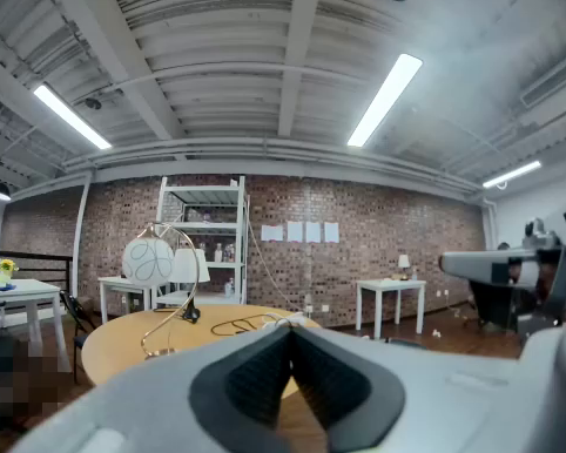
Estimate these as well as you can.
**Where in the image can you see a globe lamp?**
<147, 262>

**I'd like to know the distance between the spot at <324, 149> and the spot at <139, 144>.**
The distance is about 7.8 ft.

